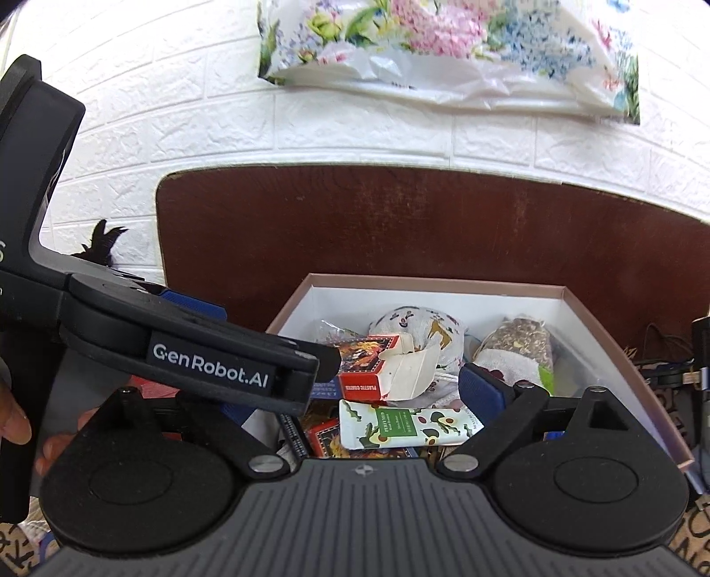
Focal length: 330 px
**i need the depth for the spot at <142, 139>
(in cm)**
Somewhere near 35.3 cm.

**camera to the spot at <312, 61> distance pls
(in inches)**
10.5 in from the camera.

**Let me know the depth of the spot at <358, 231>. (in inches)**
That's 14.1 in.

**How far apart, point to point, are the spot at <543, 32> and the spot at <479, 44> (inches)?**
Roughly 3.0 in.

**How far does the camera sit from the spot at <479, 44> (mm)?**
It's about 252 mm away.

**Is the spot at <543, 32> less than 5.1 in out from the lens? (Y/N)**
N.

